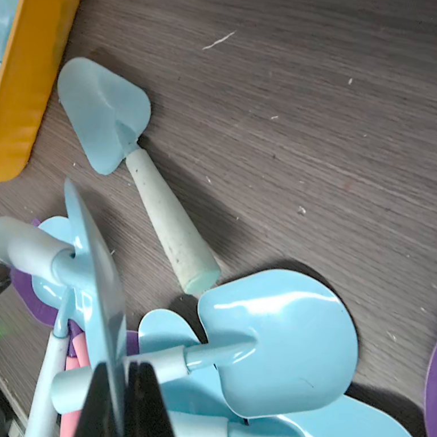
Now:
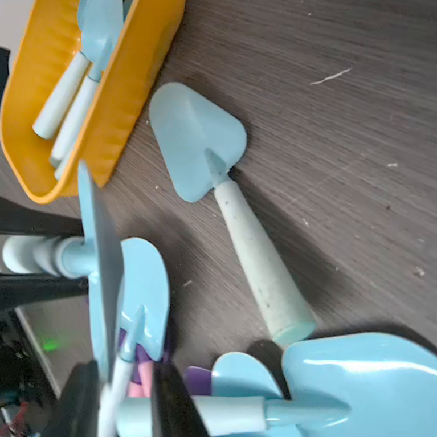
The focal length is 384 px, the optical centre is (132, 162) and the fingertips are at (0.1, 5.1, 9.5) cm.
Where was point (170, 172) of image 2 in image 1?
[84, 148]
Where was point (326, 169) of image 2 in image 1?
[221, 127]
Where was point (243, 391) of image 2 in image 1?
[166, 344]
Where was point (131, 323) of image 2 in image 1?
[61, 300]
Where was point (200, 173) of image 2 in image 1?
[112, 145]
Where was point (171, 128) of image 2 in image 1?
[81, 104]
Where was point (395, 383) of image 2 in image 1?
[289, 311]
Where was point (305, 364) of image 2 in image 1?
[217, 309]
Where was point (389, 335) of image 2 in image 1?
[282, 270]
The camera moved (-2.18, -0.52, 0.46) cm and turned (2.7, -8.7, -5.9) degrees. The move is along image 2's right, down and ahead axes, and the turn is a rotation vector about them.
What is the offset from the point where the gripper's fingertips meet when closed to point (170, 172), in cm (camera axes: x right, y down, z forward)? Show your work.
Match in image 1: (84, 148)
Lens distortion: small
Corrected for the turn = (84, 148) rotated by (-2.7, 8.7, 5.9) degrees = (143, 164)
Disparity in x = 143 - 170 = -27 px
Pixels from centre = 143 - 132 = 11 px
Depth = (focal length * move right - pixels from centre * move ahead) / disparity = (384 * (-2.18) - 11 * 0.46) / (-27) = (-837.12 - 5.06) / (-27) = -842.18 / (-27) = 31.2 cm
Right of the camera = (x - centre x) * depth / focal length = (170 - 132) * 31.2 / 384 = 3.1 cm
Down from the camera = (y - centre y) * depth / focal length = (172 - 162) * 31.2 / 384 = 0.8 cm
Offset = (right, down, depth) - fingertips = (3.1, 0.8, 31.2) - (0.1, 5.1, 9.5) = (3.0, -4.3, 21.7) cm
Between the fingers? no
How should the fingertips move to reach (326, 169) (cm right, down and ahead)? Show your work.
Match in image 1: (221, 127)
Lens distortion: small
Corrected for the turn = (221, 127) rotated by (-2.7, 8.7, 5.9) degrees = (287, 157)
Disparity in x = 287 - 326 = -39 px
Pixels from centre = 287 - 132 = 155 px
Depth = (focal length * move right - pixels from centre * move ahead) / disparity = (384 * (-2.18) - 155 * 0.46) / (-39) = (-837.12 - 71.3) / (-39) = -908.42 / (-39) = 23.3 cm
Right of the camera = (x - centre x) * depth / focal length = (326 - 132) * 23.3 / 384 = 11.8 cm
Down from the camera = (y - centre y) * depth / focal length = (169 - 162) * 23.3 / 384 = 0.4 cm
Offset = (right, down, depth) - fingertips = (11.8, 0.4, 23.3) - (0.1, 5.1, 9.5) = (11.7, -4.7, 13.8) cm
Between the fingers? no
